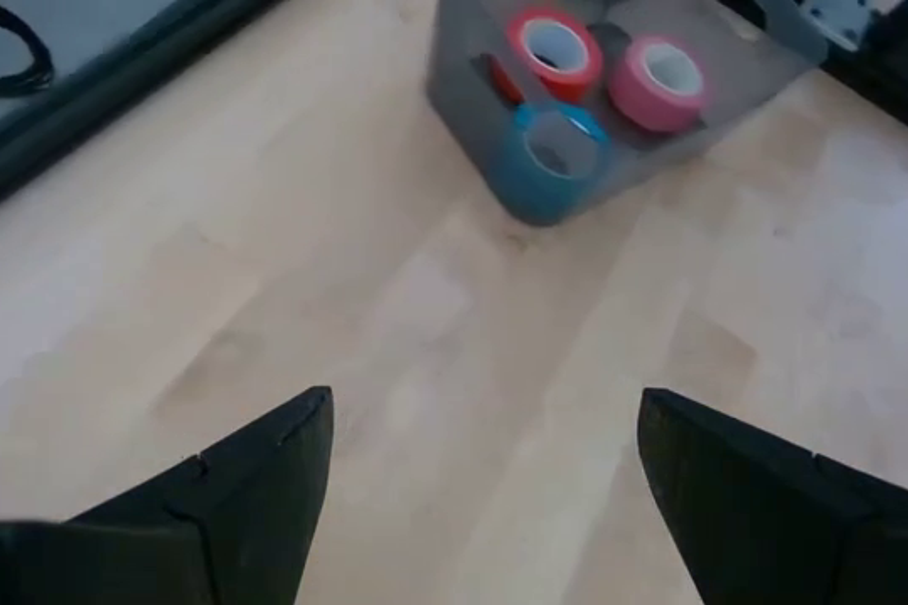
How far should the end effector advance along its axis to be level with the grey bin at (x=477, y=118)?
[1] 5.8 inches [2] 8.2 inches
2
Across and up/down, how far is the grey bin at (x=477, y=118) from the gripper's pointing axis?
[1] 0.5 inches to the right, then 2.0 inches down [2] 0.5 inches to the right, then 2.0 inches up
2
